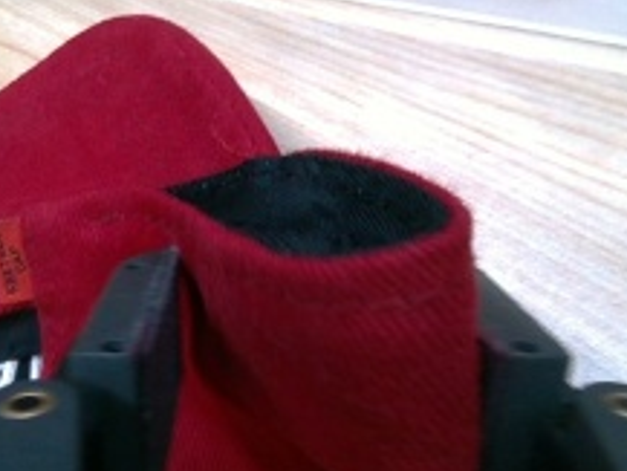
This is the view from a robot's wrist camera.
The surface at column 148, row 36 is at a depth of 18.0 cm.
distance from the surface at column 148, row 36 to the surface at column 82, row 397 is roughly 13.8 cm
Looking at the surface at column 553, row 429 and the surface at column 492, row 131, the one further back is the surface at column 492, row 131.
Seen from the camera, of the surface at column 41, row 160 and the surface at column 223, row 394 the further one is the surface at column 41, row 160.
